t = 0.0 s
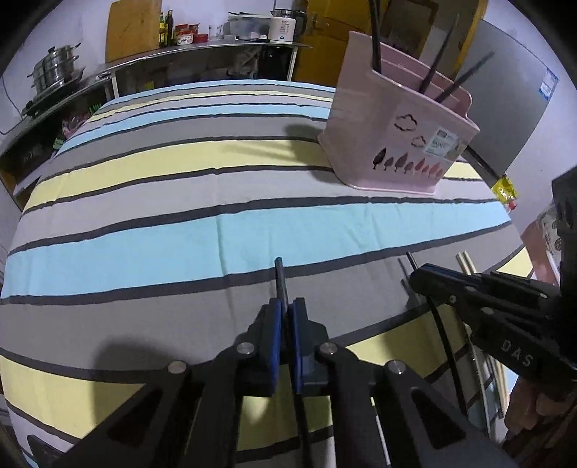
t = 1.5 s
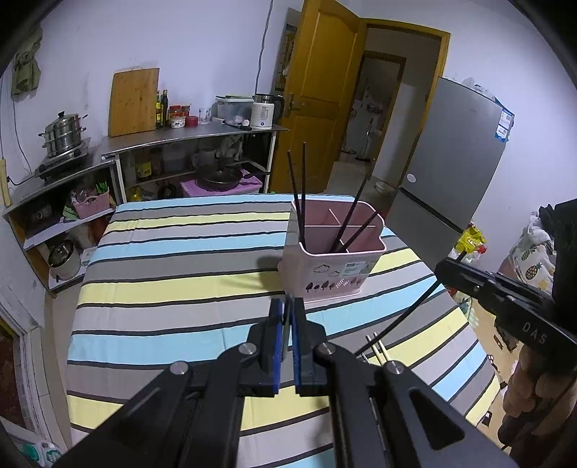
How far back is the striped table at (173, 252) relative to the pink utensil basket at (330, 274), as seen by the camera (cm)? Approx. 5.0 cm
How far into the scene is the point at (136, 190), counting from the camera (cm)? Approx. 123.4 cm
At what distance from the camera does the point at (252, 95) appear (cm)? Approx. 146.3 cm
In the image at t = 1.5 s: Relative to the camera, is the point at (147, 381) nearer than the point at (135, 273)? Yes
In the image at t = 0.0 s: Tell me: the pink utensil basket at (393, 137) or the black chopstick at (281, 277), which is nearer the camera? The black chopstick
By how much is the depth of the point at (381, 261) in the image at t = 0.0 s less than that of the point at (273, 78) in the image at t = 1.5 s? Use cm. 131.7 cm
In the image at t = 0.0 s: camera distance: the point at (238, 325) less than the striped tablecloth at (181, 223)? Yes
